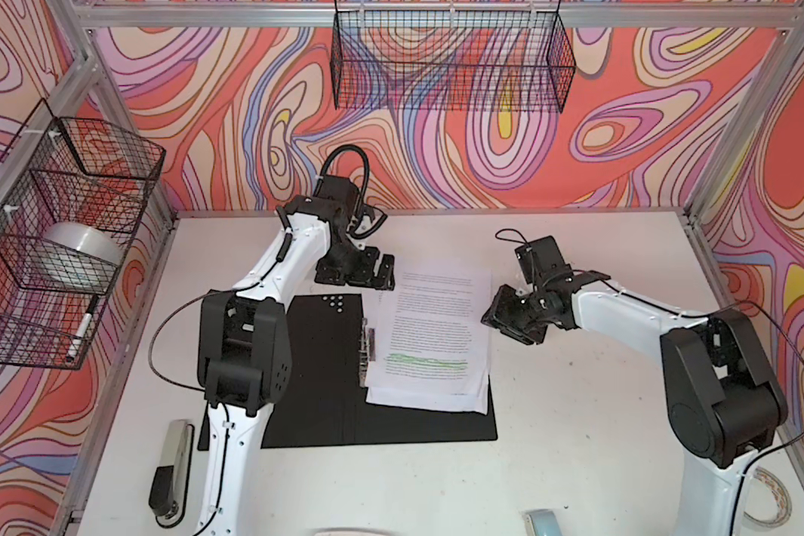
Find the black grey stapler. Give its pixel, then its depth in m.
(167, 494), 0.797 m
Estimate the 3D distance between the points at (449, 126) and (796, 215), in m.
0.640
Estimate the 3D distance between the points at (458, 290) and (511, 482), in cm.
37.9
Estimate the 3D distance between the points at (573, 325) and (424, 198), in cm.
60.3
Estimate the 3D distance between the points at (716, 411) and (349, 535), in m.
0.509
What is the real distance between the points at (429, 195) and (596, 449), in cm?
63.9
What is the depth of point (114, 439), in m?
0.904
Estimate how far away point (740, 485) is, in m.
0.571
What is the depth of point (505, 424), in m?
0.922
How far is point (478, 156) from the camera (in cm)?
118.0
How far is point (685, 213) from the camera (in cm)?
127.9
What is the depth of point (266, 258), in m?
0.685
